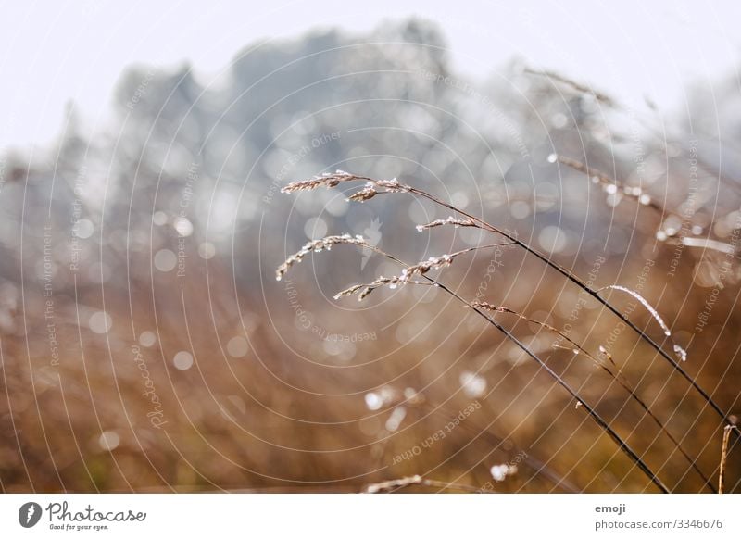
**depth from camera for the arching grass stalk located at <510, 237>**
Around 274 mm

